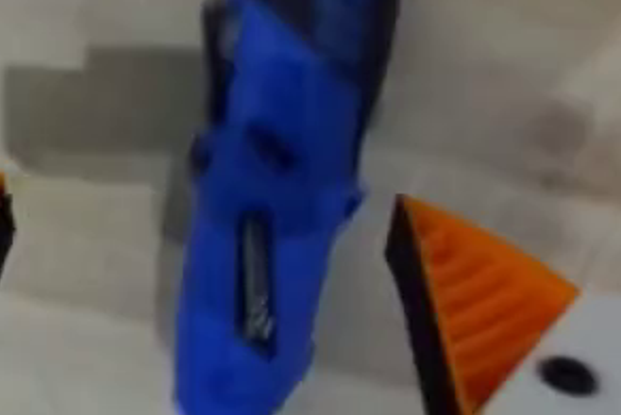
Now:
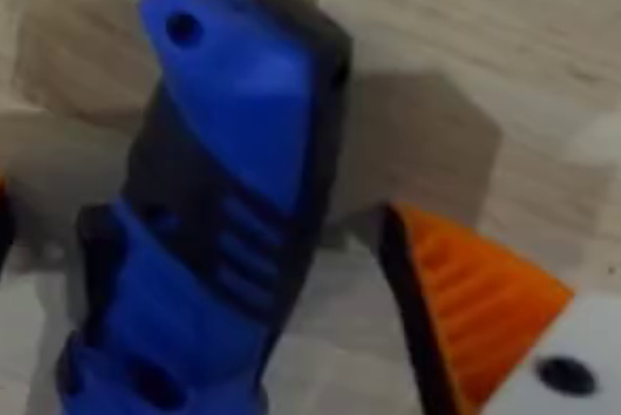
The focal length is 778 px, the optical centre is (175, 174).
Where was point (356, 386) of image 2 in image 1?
[443, 185]
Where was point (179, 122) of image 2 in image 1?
out of view
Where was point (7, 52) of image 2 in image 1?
out of view
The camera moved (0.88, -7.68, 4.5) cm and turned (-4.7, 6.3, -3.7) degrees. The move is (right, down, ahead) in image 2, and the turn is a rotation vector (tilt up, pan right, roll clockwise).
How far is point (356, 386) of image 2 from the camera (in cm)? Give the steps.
In image 1: (443, 185)
Lens distortion: small
Without the rotation = (443, 185) rotated by (4.7, -6.3, 3.7) degrees = (352, 136)
Shift in y = 136 - 386 = -250 px
Pixels from centre = 136 - 174 = -38 px
Depth = (focal length × move down - pixels from centre × move ahead) / shift = (778 × (-7.68) - (-38) × 4.5) / (-250) = (-5975.04 - (-171)) / (-250) = -5804.04 / (-250) = 23.2 cm
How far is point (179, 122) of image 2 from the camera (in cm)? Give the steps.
In image 1: out of view, so can't triangulate
Depth ≈ 18.3 cm
